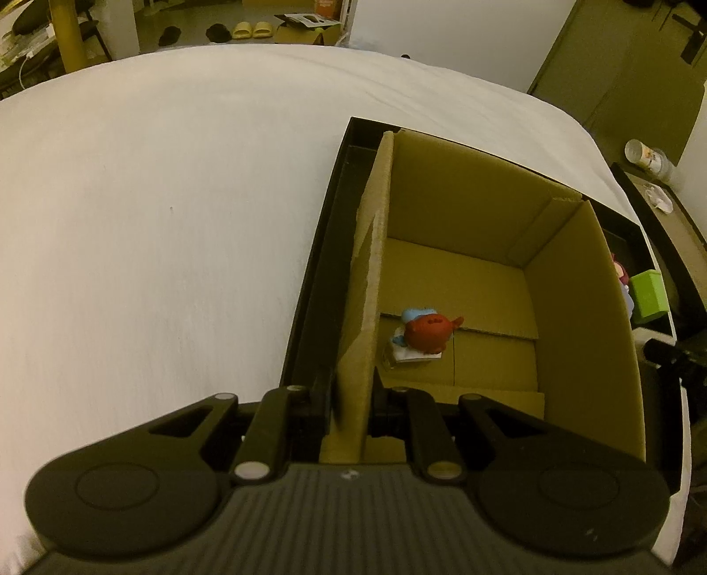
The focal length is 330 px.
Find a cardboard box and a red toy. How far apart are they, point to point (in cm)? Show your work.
Cardboard box: pixel (460, 230), depth ≈ 23.4 cm
Red toy: pixel (428, 332), depth ≈ 17.1 cm
Offset across the image ≈ 7.9 cm
Depth offset = 23.4 − 17.1 = 6.3 cm
Total distance = √(offset across the image² + depth offset²) = √(7.9² + 6.3²) = 10.1 cm
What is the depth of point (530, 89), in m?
1.275
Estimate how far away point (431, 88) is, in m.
0.418
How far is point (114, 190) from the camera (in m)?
0.249
